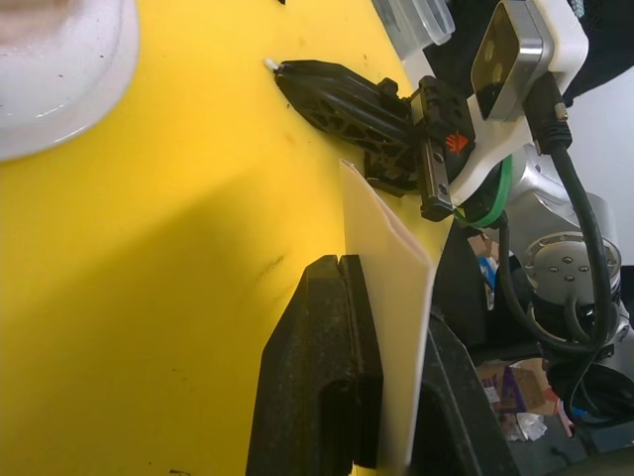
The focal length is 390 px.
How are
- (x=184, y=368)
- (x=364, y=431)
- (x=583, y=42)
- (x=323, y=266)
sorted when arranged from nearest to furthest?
(x=364, y=431) → (x=323, y=266) → (x=184, y=368) → (x=583, y=42)

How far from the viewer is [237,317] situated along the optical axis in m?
0.133

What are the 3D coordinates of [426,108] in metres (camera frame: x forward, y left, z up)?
(0.198, -0.057, 0.066)

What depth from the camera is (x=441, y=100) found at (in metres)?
0.198

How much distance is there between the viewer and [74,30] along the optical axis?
10.4 cm

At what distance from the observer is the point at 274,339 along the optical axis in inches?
2.62

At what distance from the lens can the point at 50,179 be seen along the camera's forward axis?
102 mm

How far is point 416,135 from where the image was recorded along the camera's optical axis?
8.07 inches

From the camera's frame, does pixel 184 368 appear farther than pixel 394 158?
No

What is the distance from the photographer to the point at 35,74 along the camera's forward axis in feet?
0.310

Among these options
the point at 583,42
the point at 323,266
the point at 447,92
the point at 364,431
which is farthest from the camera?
the point at 447,92

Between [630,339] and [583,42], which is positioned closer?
[583,42]

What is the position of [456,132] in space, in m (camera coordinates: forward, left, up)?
(0.195, -0.071, 0.053)

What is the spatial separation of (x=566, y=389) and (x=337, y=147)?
23.4 cm

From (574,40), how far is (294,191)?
12.8 centimetres

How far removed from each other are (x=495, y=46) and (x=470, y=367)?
6.20 inches

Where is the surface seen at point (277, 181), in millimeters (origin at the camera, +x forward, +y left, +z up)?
(177, 17, 25)

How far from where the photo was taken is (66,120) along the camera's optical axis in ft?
0.334

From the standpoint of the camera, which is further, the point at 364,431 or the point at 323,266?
the point at 323,266

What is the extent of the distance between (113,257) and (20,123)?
3.9 cm

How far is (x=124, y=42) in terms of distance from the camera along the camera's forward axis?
12.2cm

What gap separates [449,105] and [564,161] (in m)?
0.070

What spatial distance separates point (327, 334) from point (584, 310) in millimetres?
262
